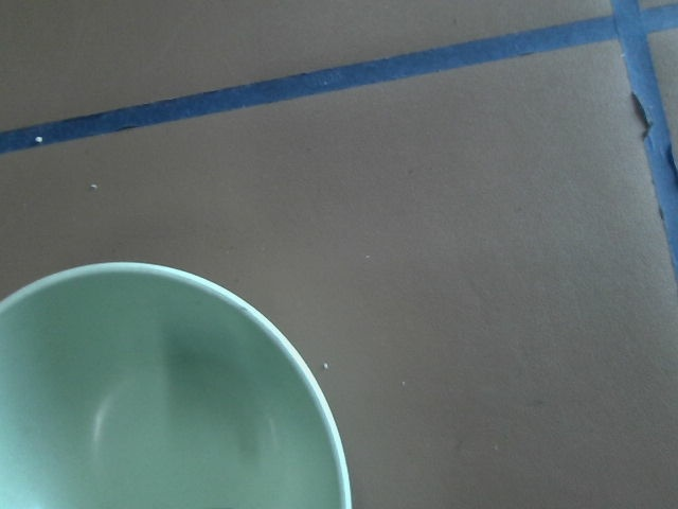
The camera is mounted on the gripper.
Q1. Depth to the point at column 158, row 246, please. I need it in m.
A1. 0.204 metres

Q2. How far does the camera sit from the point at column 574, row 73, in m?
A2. 0.193 metres

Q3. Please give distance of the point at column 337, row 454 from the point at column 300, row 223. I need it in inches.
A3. 3.6 inches

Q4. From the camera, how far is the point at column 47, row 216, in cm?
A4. 21.2 centimetres

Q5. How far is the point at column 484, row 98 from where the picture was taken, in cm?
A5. 19.6 centimetres

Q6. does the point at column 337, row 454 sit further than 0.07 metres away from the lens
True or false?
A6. True

